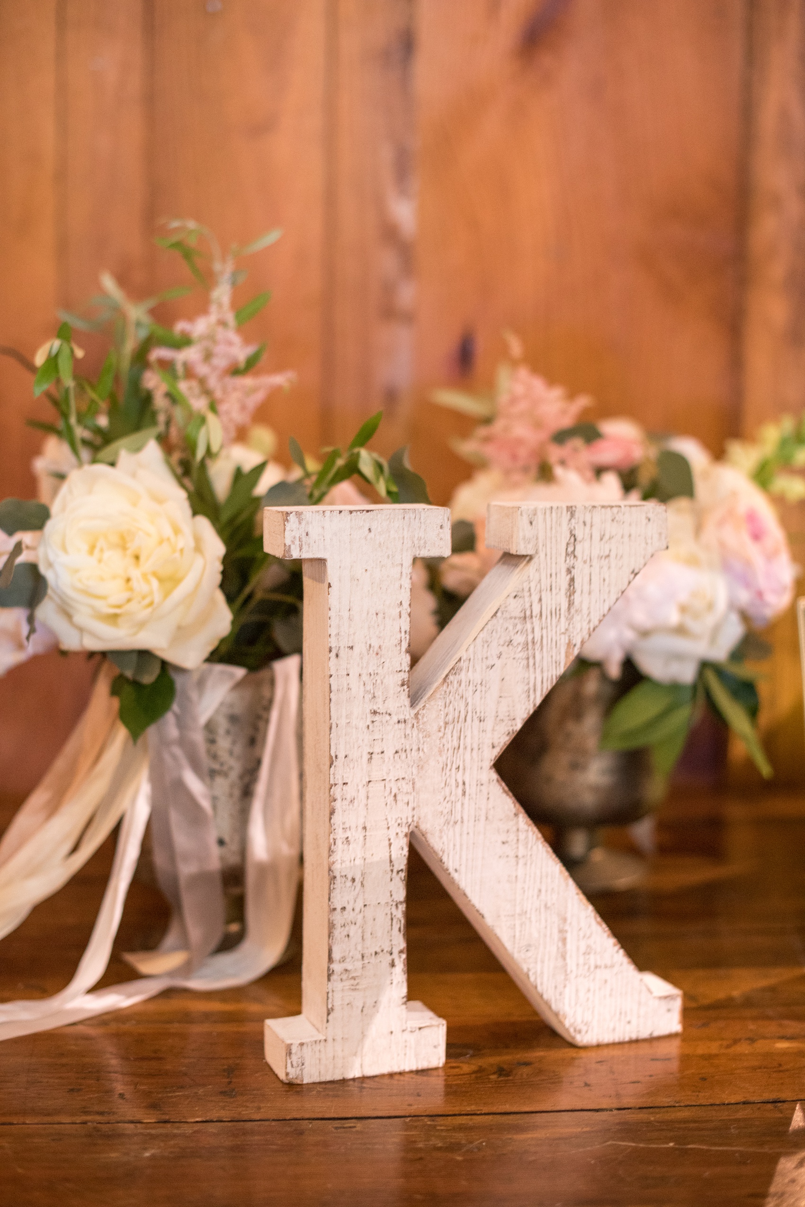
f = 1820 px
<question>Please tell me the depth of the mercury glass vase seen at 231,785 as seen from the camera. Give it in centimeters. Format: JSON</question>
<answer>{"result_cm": 94.4}</answer>
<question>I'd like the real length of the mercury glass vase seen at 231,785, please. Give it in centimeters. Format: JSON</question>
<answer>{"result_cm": 14.5}</answer>
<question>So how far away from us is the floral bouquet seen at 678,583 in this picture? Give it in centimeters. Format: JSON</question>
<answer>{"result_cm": 98.0}</answer>
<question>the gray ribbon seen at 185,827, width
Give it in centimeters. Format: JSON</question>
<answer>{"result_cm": 3.1}</answer>
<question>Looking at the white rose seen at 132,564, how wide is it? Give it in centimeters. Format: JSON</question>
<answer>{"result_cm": 9.3}</answer>
